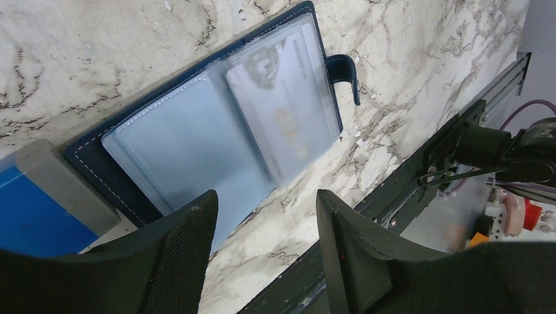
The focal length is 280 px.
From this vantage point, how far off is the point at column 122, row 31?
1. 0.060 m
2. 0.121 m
2. 0.121 m
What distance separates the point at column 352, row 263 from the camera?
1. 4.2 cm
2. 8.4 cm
2. 8.4 cm
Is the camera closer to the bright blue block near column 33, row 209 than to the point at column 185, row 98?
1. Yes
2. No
1. Yes
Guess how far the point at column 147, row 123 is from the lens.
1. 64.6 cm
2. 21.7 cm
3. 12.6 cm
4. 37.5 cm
3. 12.6 cm
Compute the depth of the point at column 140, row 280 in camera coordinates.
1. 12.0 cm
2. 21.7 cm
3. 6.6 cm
3. 6.6 cm
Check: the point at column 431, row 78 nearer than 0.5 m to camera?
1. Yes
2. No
1. Yes
